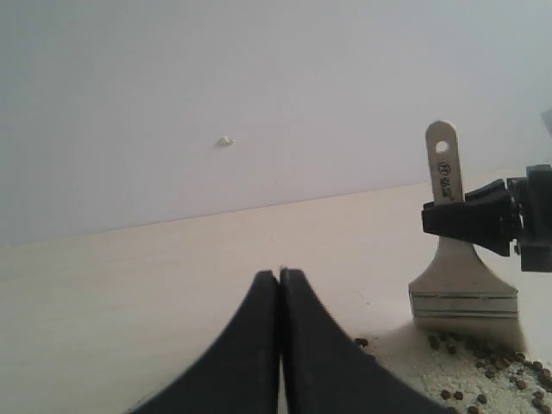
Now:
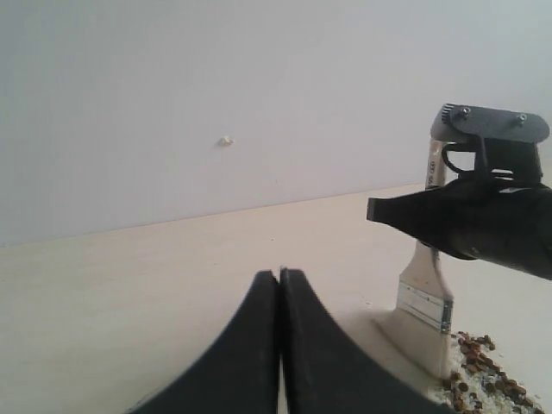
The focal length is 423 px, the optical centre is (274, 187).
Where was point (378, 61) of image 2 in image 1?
[378, 61]
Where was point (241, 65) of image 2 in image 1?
[241, 65]
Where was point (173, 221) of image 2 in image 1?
[173, 222]
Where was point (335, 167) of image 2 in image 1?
[336, 167]
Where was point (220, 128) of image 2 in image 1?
[220, 128]
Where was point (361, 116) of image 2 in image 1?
[362, 116]
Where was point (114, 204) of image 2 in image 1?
[114, 206]
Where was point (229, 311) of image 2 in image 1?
[230, 313]
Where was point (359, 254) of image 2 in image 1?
[360, 255]
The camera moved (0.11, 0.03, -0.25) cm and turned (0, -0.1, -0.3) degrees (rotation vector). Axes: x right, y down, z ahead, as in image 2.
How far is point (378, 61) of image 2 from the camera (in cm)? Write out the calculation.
Same point in image 1: (378, 61)
Lens distortion: small
Without the rotation = (378, 61) rotated by (0, 0.1, 0.3) degrees = (379, 61)
Shift in x = 379 − 378 = 1 px, too small to triangulate
Estimated depth ≈ 70.7 cm
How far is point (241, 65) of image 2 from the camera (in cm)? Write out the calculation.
Same point in image 1: (241, 65)
Lens distortion: small
Without the rotation = (241, 65) rotated by (0, 0.1, 0.3) degrees = (242, 65)
Shift in x = 242 − 241 = 1 px, too small to triangulate
Estimated depth ≈ 64.6 cm
